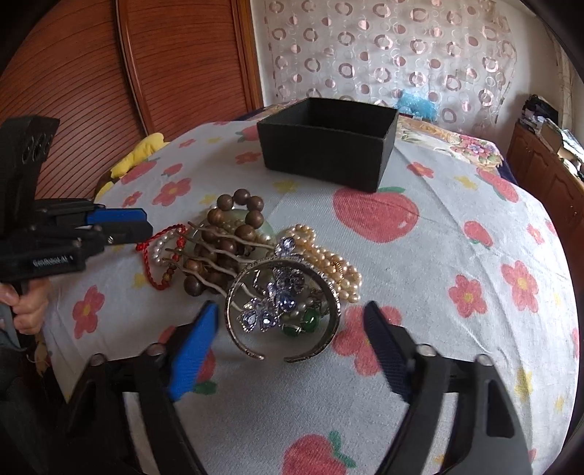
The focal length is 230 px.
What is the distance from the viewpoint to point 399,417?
0.083 meters

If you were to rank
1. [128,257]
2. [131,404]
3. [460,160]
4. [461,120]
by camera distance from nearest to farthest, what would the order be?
[131,404]
[128,257]
[460,160]
[461,120]

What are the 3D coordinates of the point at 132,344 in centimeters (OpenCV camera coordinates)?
(-11.5, 7.1, 12.1)

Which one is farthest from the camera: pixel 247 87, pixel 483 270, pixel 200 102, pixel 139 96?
pixel 247 87

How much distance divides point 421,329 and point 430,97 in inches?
82.83

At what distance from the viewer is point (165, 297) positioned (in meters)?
0.147

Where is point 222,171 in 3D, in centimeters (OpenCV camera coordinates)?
(-8.3, -9.1, 25.6)

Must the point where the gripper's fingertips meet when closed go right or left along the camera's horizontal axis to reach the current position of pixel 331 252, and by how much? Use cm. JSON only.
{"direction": "right", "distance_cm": 2.7}

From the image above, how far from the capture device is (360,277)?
0.140m

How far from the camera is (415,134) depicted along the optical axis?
36.90 inches

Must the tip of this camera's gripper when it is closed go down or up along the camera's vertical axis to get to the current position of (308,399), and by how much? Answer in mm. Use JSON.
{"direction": "down", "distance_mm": 44}

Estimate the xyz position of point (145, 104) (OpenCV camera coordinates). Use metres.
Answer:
(-0.578, -0.564, 0.623)

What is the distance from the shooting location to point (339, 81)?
5.225 ft

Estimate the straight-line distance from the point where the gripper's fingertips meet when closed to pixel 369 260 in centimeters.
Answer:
6.4

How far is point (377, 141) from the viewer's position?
160 mm

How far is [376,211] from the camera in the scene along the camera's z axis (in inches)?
7.24

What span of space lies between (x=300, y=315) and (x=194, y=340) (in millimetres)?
61

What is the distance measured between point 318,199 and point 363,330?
0.403ft

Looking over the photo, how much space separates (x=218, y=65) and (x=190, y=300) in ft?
4.108

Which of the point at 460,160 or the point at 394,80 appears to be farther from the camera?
the point at 394,80

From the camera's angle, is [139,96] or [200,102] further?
[200,102]

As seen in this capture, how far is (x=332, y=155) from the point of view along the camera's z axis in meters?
0.191

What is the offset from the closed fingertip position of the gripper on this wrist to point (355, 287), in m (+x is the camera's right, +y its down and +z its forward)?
(0.039, -0.011, 0.005)

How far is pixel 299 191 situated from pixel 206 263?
11.6cm

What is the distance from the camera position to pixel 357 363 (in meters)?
0.108

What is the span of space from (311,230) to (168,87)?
100.3cm

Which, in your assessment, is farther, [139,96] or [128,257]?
[139,96]
